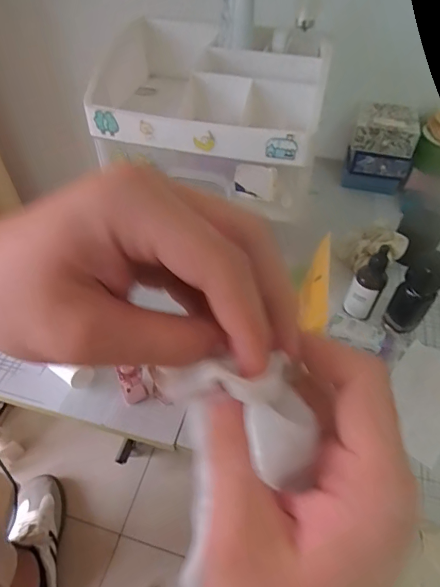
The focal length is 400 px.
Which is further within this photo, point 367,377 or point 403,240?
point 403,240

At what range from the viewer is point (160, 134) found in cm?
38.4

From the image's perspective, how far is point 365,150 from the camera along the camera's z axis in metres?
0.66

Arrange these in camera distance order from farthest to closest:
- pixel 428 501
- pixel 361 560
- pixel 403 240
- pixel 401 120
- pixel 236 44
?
pixel 401 120
pixel 403 240
pixel 236 44
pixel 428 501
pixel 361 560

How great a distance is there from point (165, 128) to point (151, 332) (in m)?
0.29

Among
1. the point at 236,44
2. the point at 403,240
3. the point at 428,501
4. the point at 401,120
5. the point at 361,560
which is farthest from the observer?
the point at 401,120

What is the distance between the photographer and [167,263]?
14.2 centimetres

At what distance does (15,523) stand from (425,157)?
3.232 feet

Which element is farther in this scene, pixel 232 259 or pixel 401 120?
pixel 401 120

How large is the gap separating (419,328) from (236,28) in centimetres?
40.7

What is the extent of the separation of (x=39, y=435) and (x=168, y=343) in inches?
36.20

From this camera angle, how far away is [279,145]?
0.37m

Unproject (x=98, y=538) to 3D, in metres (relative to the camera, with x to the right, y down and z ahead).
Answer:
(-0.253, 0.512, 0.827)

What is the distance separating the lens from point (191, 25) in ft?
1.53

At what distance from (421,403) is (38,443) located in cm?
83.2

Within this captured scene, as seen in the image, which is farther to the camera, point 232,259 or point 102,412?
point 102,412

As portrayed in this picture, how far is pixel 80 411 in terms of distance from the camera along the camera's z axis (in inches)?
16.80

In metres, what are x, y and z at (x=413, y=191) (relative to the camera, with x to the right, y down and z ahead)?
(0.346, -0.183, 0.707)

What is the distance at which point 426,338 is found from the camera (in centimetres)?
49.8

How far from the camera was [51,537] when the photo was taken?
2.482ft

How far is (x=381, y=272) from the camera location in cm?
45.8

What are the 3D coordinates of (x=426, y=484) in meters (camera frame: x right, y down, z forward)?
(0.198, 0.183, 0.380)

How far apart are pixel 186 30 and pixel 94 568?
946 millimetres
